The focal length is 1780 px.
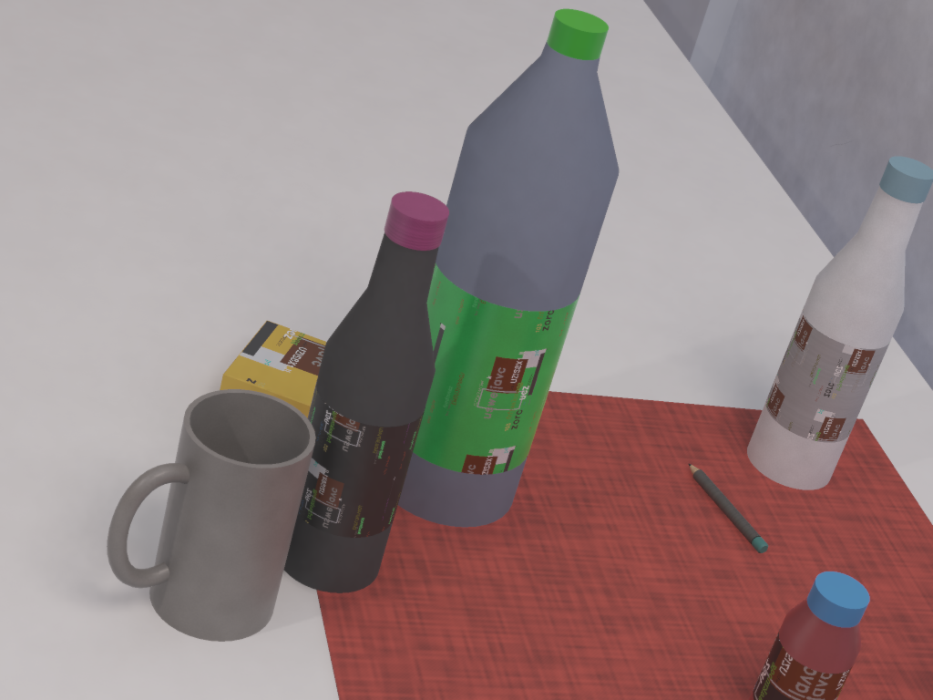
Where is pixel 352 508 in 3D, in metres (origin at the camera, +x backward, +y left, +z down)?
(-0.957, 0.062, 0.085)

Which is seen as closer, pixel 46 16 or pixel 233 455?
pixel 233 455

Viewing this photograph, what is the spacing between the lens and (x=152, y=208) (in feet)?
4.288

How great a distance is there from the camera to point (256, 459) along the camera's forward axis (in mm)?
950

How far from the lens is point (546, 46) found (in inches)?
37.43

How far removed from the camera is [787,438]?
118.2cm

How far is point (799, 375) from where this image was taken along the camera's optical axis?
3.817ft

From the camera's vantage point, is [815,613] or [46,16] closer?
[815,613]

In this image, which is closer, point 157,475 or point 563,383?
point 157,475

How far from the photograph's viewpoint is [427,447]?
1044 millimetres

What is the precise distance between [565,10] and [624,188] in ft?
1.954

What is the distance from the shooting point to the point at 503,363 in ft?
3.303

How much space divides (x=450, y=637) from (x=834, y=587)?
8.27 inches

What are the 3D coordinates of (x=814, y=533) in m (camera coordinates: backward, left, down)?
(-1.156, -0.226, 0.120)

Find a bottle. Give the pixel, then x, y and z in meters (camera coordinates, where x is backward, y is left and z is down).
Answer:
(815, 643), at (-0.935, -0.184, 0.154)

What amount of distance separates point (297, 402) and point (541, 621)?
0.681 ft

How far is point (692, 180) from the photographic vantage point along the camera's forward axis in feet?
5.221

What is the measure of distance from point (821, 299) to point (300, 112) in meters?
0.548
